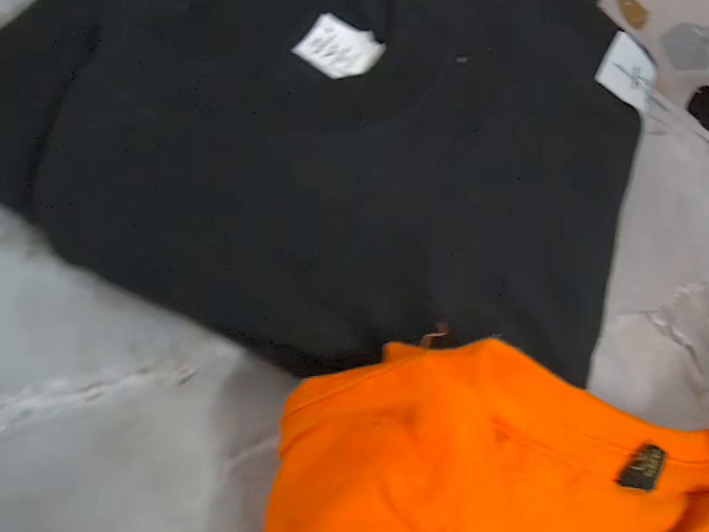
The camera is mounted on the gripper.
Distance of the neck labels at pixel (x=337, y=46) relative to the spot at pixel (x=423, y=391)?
6.1 inches.
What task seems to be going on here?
Someone or something seems to be handling or sorting clothes laid out on the floor.
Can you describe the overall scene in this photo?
Two pieces of clothing or fabric, one darker and one brighter, lie on a pale, stone-like floor with cracks or seams. The black one has white tags or paper pieces on it, and the orange one in front has a small dark label near its edge. The picture is somewhat blurry.
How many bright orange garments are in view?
Just one
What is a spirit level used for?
It is used to check whether a surface is perfectly horizontal or vertical.
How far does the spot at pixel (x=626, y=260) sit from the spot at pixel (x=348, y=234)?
5.7 inches.
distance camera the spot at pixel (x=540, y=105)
10.6 inches.
